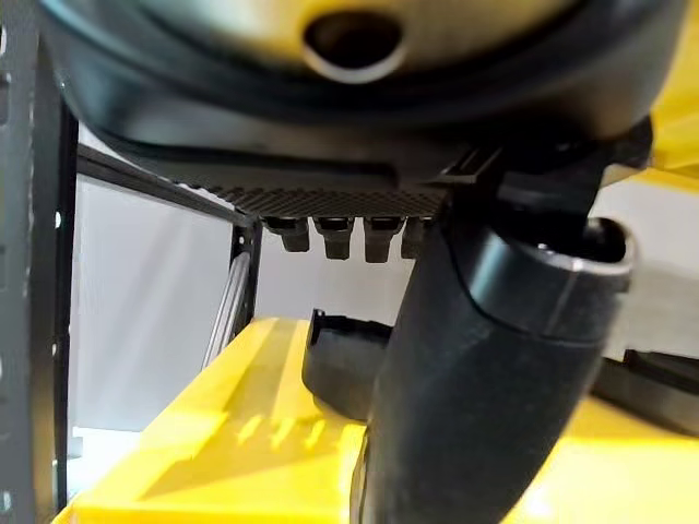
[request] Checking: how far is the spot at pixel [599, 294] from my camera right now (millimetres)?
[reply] approx. 55 millimetres
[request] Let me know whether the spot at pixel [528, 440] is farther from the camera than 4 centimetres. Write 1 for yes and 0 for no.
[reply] 1
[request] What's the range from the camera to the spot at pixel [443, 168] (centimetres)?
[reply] approx. 5.9 centimetres
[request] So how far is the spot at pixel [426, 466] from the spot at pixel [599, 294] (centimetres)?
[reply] approx. 5.1 centimetres
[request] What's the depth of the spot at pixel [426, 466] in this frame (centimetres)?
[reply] approx. 7.3 centimetres
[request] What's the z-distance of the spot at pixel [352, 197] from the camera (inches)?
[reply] approx. 3.2 inches
